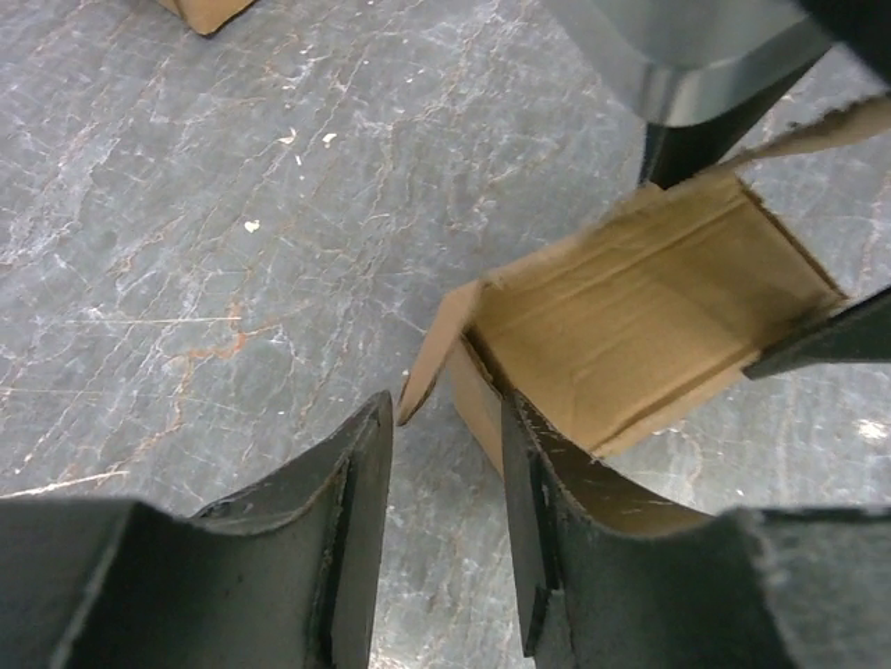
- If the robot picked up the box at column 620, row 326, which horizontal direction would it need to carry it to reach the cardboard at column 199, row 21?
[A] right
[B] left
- [B] left
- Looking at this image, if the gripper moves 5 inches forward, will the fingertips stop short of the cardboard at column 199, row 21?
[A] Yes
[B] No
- [A] Yes
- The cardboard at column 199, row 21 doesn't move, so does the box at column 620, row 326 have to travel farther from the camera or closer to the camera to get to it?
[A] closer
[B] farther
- [B] farther
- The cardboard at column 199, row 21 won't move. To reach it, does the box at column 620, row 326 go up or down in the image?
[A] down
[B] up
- [B] up
